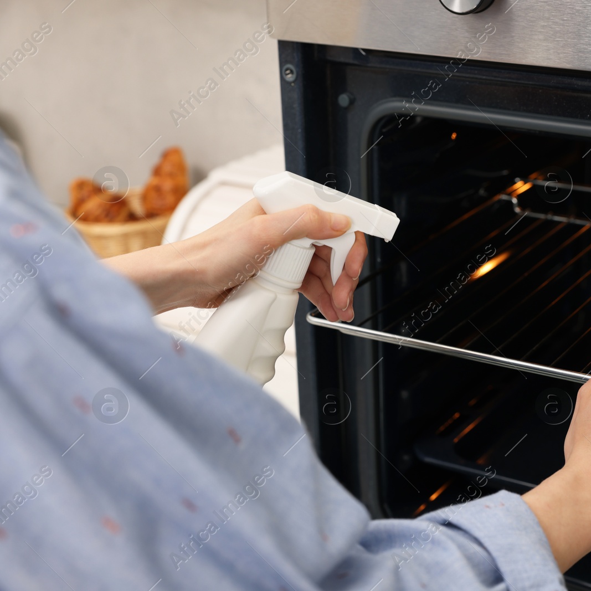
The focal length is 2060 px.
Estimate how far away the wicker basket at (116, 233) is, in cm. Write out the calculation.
Edges: (97, 255), (171, 213)
Real span ~ 9.2 cm
Apparent span = sqrt((171 - 97)**2 + (255 - 213)**2) = 85 px
Distance from the camera = focal length * real span / apparent span = 2060 * 9.2 / 85 = 223.0 cm
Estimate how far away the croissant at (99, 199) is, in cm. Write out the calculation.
Edges: (68, 211), (130, 211)
Real span ~ 7.1 cm
Apparent span = 130 - 68 = 62 px
Distance from the camera = focal length * real span / apparent span = 2060 * 7.1 / 62 = 235.9 cm
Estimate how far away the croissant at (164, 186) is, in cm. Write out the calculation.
Edges: (179, 147), (146, 217)
Real span ~ 8.7 cm
Apparent span = sqrt((179 - 146)**2 + (217 - 147)**2) = 77 px
Distance from the camera = focal length * real span / apparent span = 2060 * 8.7 / 77 = 232.8 cm
